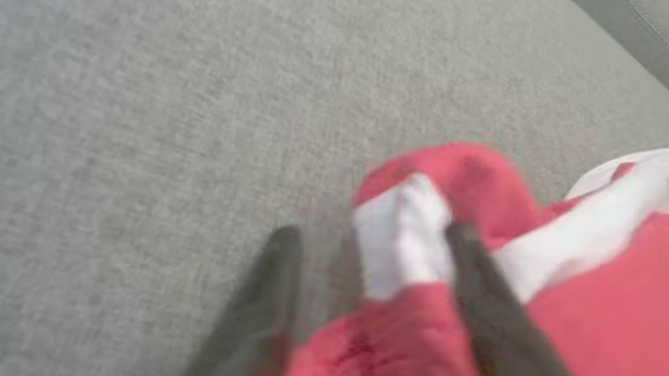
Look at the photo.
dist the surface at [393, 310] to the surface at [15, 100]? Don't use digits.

Three inches

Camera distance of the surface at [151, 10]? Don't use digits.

Five inches

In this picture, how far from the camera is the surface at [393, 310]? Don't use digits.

Three inches

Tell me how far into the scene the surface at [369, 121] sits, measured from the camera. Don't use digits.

Six inches

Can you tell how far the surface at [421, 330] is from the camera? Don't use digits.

Three inches

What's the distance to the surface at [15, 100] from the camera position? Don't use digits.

Four inches

